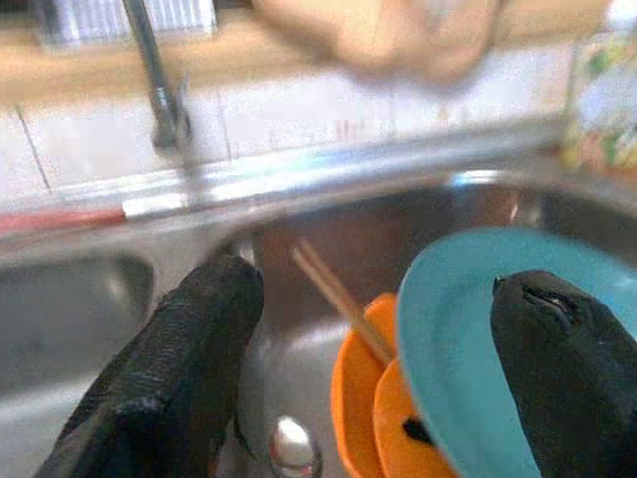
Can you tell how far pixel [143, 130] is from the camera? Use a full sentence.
From the viewpoint of this photo, pixel [143, 130] is 47.6 cm away.
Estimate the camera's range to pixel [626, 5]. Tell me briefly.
From the lens, pixel [626, 5] is about 40.4 cm away.
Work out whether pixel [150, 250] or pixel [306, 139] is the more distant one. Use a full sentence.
Comparing how far pixel [150, 250] and pixel [306, 139] are from the camera, the farther is pixel [306, 139].
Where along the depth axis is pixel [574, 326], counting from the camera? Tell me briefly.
The camera's distance to pixel [574, 326] comes out to 7.2 cm.
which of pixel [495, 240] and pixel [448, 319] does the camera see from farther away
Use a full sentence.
Comparing pixel [495, 240] with pixel [448, 319], the object at greater depth is pixel [495, 240].
